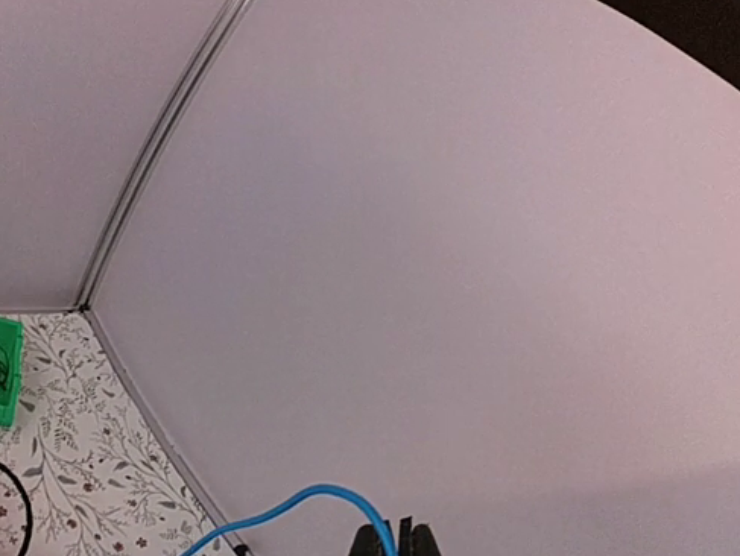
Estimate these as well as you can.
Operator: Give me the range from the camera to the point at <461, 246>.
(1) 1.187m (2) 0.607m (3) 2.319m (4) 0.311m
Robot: 2
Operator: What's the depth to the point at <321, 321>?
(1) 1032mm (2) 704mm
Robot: 2
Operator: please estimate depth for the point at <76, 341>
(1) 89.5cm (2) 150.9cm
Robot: 1
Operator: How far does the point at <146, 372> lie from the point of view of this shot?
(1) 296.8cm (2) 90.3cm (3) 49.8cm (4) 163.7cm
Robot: 2
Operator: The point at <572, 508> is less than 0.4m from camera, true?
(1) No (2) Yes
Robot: 1
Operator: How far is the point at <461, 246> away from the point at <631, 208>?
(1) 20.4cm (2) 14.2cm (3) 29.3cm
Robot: 1
